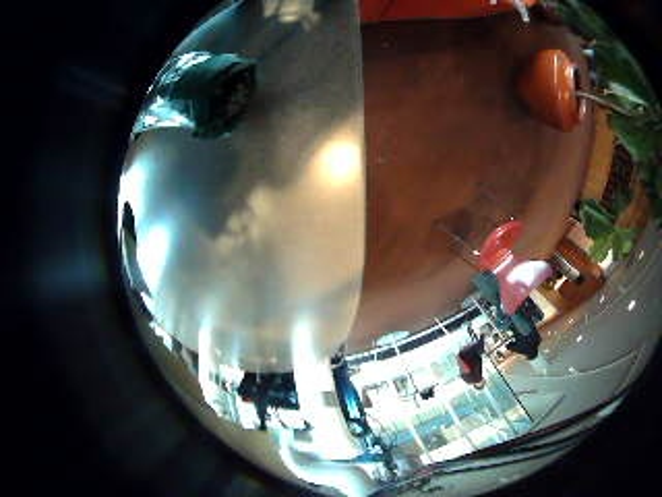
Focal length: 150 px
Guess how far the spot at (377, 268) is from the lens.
126.5 cm
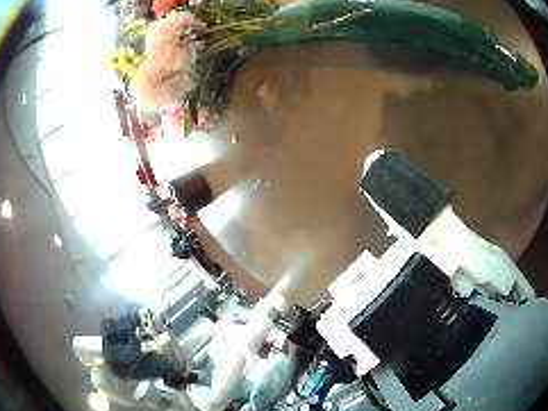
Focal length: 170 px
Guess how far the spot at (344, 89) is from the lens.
14.2 cm
